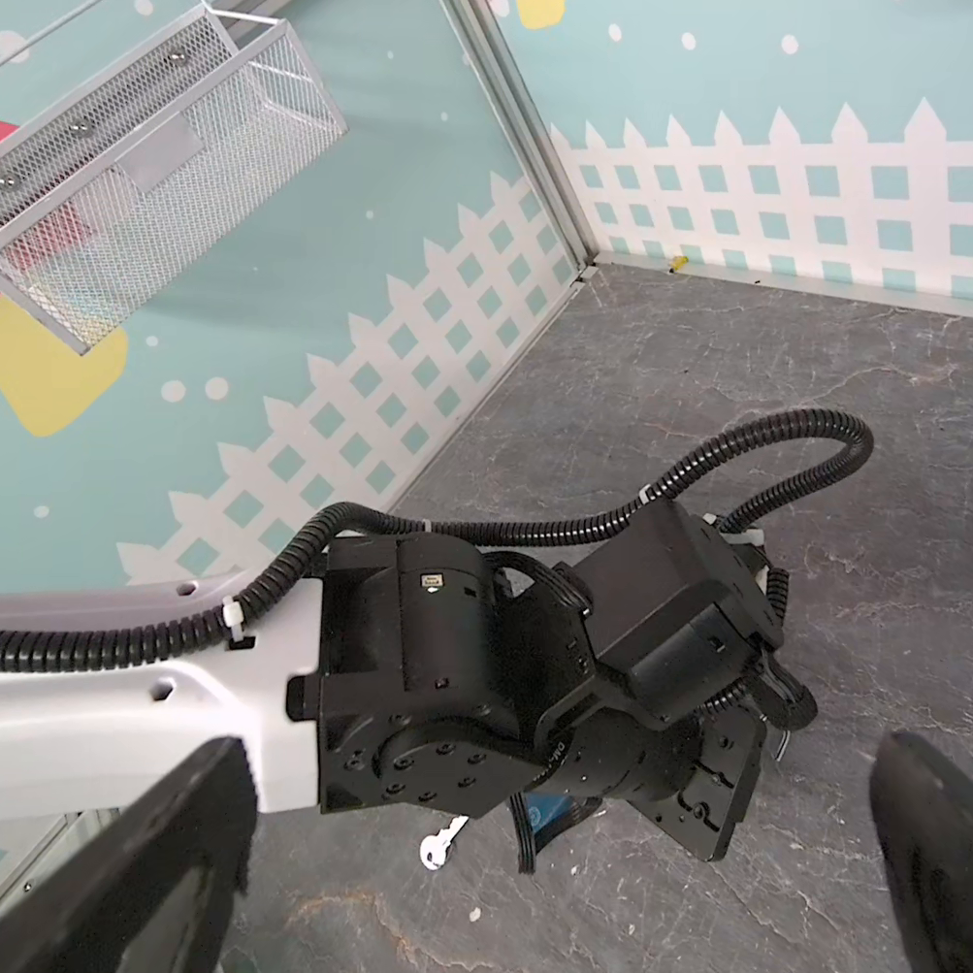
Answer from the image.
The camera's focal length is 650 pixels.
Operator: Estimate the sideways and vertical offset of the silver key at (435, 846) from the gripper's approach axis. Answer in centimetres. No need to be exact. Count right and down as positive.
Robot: [-9, 37]
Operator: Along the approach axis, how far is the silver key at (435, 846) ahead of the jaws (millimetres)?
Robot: 218
